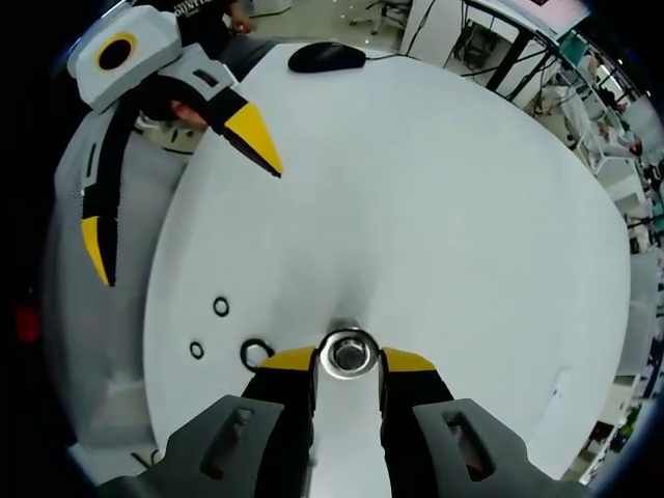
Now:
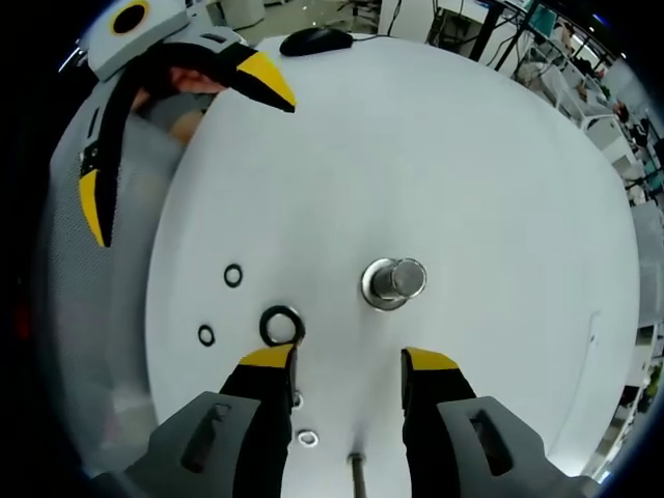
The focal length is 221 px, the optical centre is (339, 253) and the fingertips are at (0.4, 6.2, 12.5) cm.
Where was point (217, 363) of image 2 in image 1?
[205, 376]
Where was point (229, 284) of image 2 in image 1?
[218, 313]
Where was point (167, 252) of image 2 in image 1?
[166, 271]
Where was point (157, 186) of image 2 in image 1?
[157, 202]
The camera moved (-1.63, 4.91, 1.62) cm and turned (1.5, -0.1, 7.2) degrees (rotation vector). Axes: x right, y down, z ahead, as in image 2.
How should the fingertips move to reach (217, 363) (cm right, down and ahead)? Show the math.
In image 1: (205, 376)
Lens distortion: too large to triangulate
Depth ≈ 14.8 cm
Right of the camera ≈ -10.3 cm
Down from the camera ≈ 9.2 cm
From the fingertips = (right, down, depth) − fingertips = (-10.3, 9.2, 14.8) − (0.4, 6.2, 12.5) = (-10.7, 3.0, 2.3) cm
Is that point where the fingertips would close? no
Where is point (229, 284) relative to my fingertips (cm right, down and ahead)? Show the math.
In image 1: (218, 313)
Lens distortion: too large to triangulate
Depth ≈ 16.1 cm
Right of the camera ≈ -8.9 cm
Down from the camera ≈ 2.4 cm
From the fingertips = (right, down, depth) − fingertips = (-8.9, 2.4, 16.1) − (0.4, 6.2, 12.5) = (-9.3, -3.8, 3.6) cm
Is that point where the fingertips would close? no
